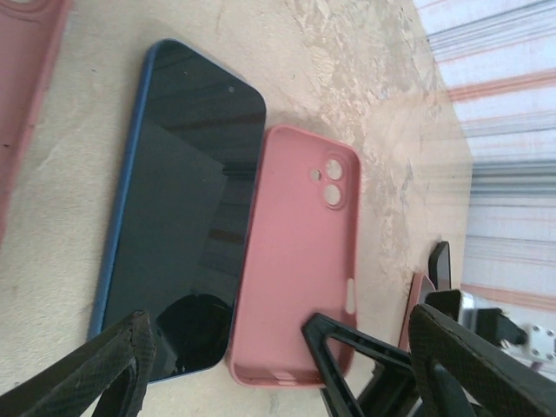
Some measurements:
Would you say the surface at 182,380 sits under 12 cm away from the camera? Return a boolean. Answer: false
